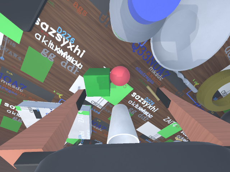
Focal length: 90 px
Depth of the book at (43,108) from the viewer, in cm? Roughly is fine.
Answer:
22
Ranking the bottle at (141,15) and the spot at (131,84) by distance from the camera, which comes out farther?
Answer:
spot at (131,84)
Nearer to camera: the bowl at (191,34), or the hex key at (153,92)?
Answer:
bowl
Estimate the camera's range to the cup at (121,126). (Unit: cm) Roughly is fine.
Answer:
18
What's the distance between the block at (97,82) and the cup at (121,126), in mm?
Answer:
101
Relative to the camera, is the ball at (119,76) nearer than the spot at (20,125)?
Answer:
yes
